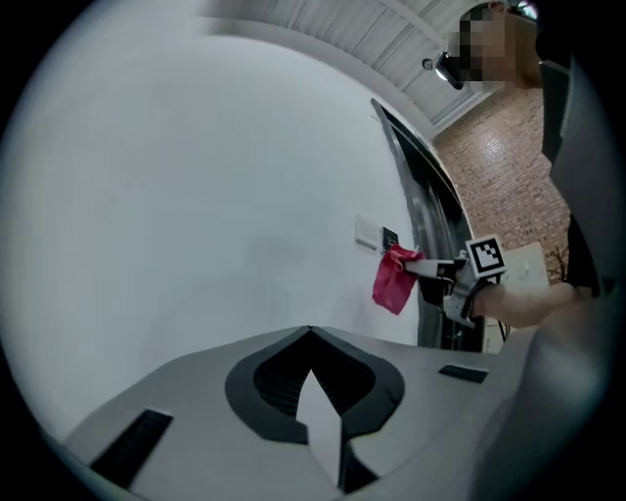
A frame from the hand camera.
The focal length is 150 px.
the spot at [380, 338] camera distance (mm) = 321
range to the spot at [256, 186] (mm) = 295
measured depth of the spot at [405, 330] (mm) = 373
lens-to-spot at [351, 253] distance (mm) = 354
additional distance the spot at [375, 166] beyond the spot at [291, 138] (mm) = 174
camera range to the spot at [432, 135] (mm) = 2384
